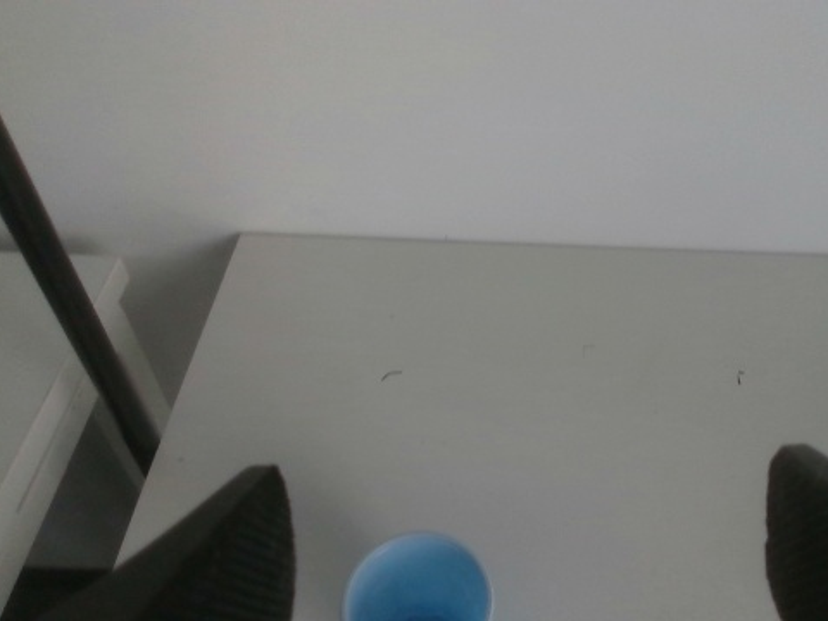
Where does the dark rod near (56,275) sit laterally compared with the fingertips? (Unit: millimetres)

left 248

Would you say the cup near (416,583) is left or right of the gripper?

left

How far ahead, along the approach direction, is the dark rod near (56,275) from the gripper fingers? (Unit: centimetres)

30.1

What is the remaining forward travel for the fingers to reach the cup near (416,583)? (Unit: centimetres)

23.0

